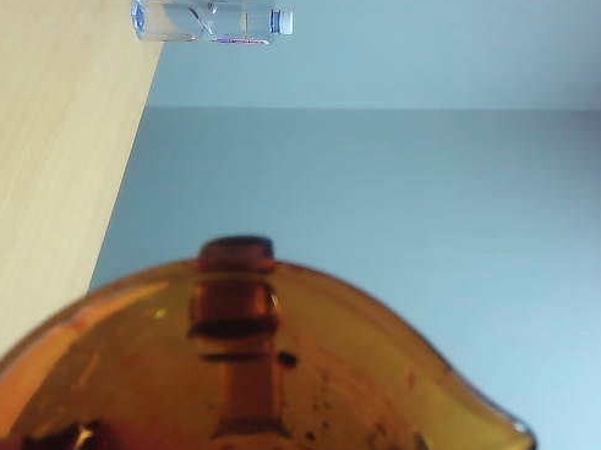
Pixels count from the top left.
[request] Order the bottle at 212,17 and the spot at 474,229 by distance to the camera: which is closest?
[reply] Closer: the bottle at 212,17
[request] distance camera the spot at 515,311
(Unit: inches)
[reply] Approximately 75.4 in.
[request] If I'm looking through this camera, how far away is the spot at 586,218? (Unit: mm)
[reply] That's 2152 mm.
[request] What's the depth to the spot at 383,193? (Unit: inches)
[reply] About 89.2 in.
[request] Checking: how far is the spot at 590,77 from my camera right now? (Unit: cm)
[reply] 235.7 cm from the camera.
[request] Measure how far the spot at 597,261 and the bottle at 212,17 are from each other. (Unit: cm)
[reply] approx 176.4 cm
